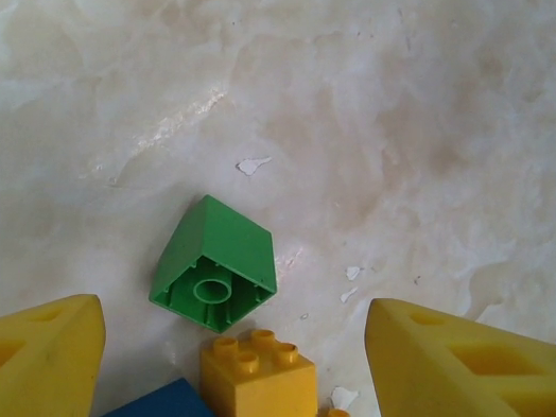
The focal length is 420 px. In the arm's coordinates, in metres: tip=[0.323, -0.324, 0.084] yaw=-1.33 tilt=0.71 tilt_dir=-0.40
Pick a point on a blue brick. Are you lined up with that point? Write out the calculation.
Blue brick: at (176, 400)
Going straight down, the gripper lands at: (162, 281)
Offset right in the image ≈ 0.006 m
Offset up in the image ≈ -0.041 m
Image right, in the arm's axes = (cos(yaw), sin(yaw)) = (cos(-1.33), sin(-1.33)) = (0.238, -0.971)
Image up, in the arm's axes = (-sin(yaw), cos(yaw)) = (0.971, 0.238)
Move = offset right · image right + offset up · image up = 0.006 · (0.238, -0.971) + (-0.041) · (0.971, 0.238) = (-0.038, -0.016) m
Goal = tip + move = (0.323, -0.324) + (-0.038, -0.016) = (0.285, -0.340) m
Length of the move = √((-0.038)² + (-0.016)²) = 0.041 m
Lined up (within 0.02 m)? 0.041 ≥ 0.02, so no
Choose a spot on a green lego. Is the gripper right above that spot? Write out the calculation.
Green lego: at (215, 273)
Going straight down, the gripper lands at: (162, 281)
Offset right in the image ≈ 0.016 m
Offset up in the image ≈ 0.003 m
Image right, in the arm's axes = (cos(yaw), sin(yaw)) = (cos(-1.33), sin(-1.33)) = (0.238, -0.971)
Image up, in the arm's axes = (-sin(yaw), cos(yaw)) = (0.971, 0.238)
Move = offset right · image right + offset up · image up = 0.016 · (0.238, -0.971) + 0.003 · (0.971, 0.238) = (0.007, -0.015) m
Goal = tip + move = (0.323, -0.324) + (0.007, -0.015) = (0.330, -0.339) m
Length of the move = √(0.007² + (-0.015)²) = 0.017 m
Lined up (within 0.02 m)? 0.017 < 0.02, so yes
